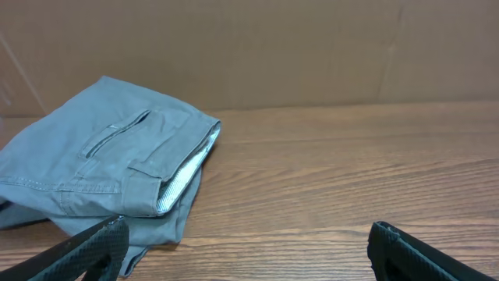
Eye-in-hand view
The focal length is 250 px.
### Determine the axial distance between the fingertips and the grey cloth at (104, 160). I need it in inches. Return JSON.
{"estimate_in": 7.5}

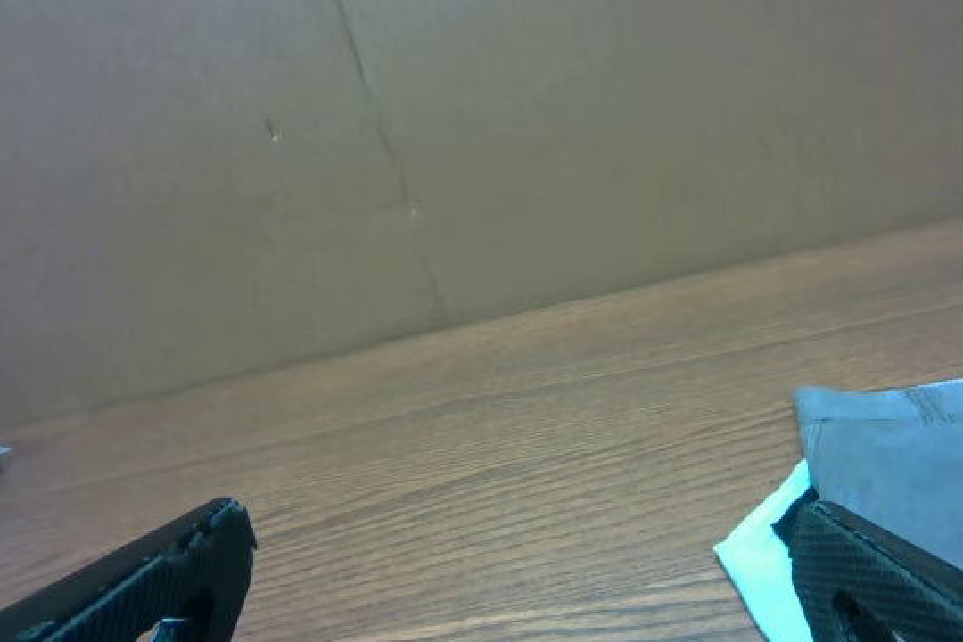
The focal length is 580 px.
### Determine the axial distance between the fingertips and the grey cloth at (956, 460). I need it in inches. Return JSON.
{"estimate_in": 7.2}

